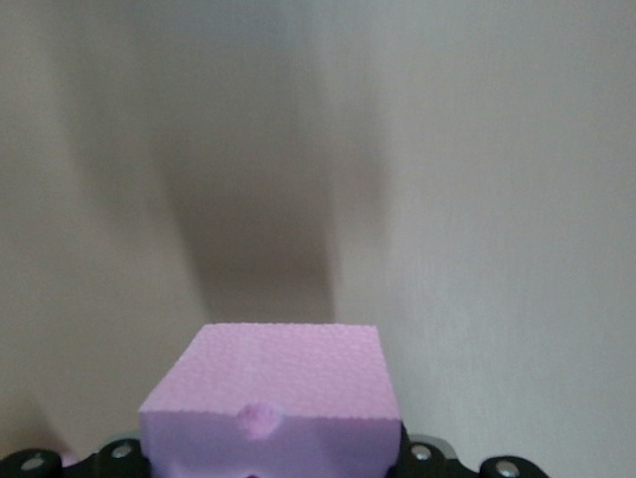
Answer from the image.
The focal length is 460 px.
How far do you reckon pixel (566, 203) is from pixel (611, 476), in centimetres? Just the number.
15.1
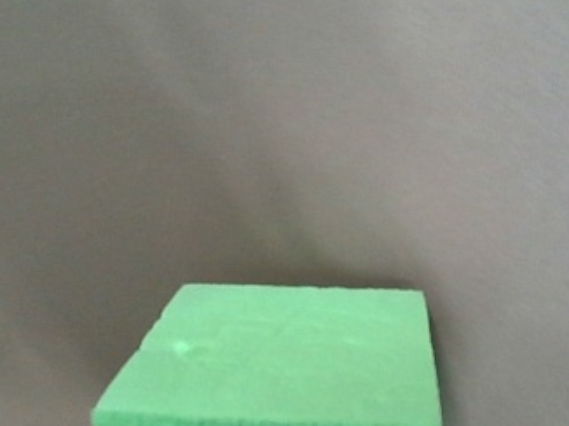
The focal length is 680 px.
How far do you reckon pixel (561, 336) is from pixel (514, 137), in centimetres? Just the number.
5.0
